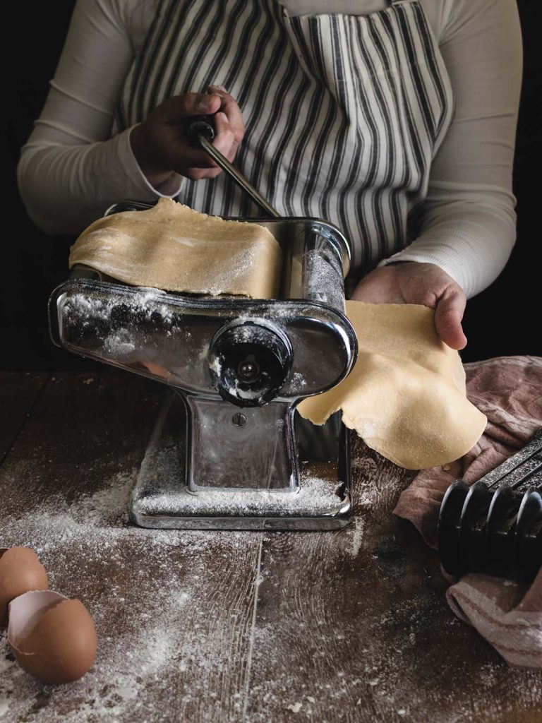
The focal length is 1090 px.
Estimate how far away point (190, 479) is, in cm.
64.5
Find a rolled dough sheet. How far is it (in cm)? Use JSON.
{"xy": [182, 251], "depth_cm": 63.6}
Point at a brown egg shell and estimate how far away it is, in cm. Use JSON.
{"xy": [51, 636], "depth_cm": 53.3}
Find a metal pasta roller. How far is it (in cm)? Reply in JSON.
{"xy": [231, 386], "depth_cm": 58.6}
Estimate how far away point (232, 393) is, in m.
0.587
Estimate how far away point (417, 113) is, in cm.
85.4
